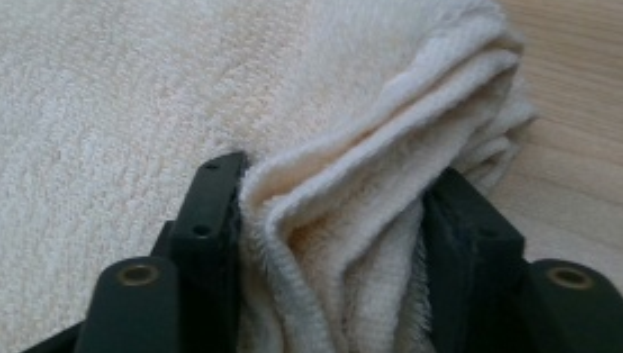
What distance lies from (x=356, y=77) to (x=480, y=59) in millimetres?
20

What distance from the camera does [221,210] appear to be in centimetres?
7.1

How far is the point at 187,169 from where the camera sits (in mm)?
82

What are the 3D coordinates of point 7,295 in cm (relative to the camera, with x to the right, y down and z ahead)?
(-4.8, 1.9, 7.4)

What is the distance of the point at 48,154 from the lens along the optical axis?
0.082 m

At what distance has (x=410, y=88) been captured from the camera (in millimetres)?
78

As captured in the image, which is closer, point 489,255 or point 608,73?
point 489,255

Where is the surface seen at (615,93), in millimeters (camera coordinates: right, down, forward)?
(69, -19, 114)

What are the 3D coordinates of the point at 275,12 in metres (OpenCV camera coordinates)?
(-0.006, -0.029, 0.085)

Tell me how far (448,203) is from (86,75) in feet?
0.217

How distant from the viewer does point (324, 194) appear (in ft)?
0.250

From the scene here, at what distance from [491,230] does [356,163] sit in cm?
2.1

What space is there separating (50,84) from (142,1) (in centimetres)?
2.7

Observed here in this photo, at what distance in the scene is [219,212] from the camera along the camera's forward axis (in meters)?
0.070

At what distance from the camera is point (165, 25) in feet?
0.315

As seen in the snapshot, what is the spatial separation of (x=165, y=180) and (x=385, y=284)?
40 millimetres

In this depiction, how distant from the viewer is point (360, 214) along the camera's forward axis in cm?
7.9

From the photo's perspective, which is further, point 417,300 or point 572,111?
point 572,111

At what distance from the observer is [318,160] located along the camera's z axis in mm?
78

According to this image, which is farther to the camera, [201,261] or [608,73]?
[608,73]

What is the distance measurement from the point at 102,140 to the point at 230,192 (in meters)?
0.027
